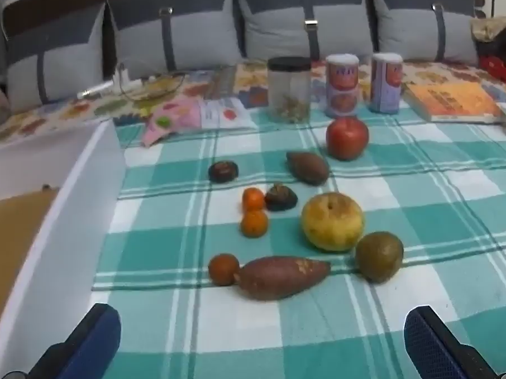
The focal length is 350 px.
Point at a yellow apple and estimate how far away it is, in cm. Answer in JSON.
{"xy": [331, 216], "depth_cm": 34.3}
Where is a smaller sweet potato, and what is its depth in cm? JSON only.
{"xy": [275, 277], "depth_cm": 30.8}
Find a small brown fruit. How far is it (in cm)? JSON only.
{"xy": [309, 168], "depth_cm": 45.8}
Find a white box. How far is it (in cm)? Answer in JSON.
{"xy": [80, 161], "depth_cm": 38.2}
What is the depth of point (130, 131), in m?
0.689
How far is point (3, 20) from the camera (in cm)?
124.7
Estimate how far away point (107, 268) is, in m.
0.373
